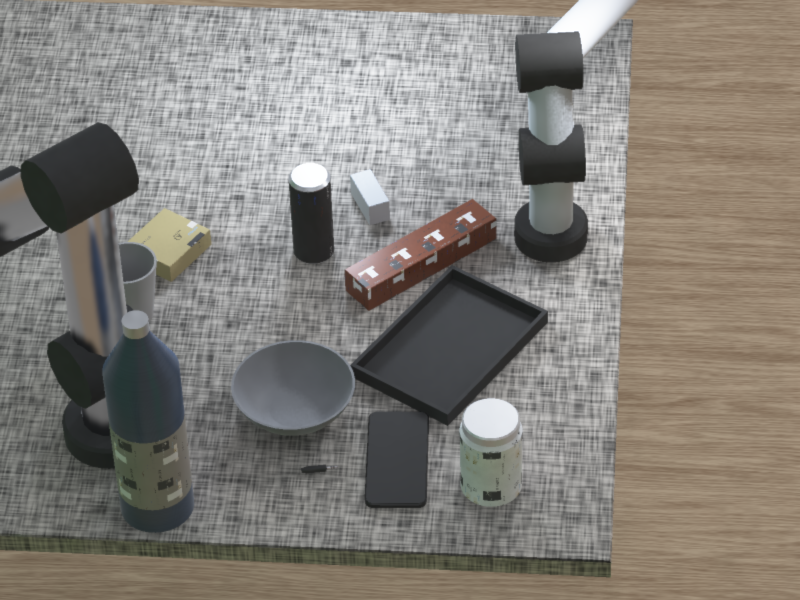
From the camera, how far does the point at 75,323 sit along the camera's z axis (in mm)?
3518

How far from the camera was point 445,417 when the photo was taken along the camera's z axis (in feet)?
12.07

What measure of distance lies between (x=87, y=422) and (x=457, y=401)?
45.0 cm

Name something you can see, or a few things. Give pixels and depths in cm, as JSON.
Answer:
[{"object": "tray", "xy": [449, 344], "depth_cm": 378.2}, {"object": "bowl", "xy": [293, 387], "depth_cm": 373.3}]

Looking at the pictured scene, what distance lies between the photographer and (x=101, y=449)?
3.63 metres

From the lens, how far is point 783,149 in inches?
207.76

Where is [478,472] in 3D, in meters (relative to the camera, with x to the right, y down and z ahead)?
(0.092, 0.202, 3.545)

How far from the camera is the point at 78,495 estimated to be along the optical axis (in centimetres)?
362.0

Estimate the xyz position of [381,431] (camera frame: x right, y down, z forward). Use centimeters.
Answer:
(-2.2, 16.0, 367.1)

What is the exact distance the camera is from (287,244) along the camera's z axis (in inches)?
154.50

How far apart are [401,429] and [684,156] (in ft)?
5.65

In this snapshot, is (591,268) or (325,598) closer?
(591,268)

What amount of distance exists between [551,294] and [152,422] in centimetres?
63.9

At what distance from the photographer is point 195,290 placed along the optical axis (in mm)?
3867

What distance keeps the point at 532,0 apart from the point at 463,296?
183.9cm

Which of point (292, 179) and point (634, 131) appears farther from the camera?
point (634, 131)

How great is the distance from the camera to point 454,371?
374.8 centimetres

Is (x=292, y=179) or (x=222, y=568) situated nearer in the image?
(x=292, y=179)
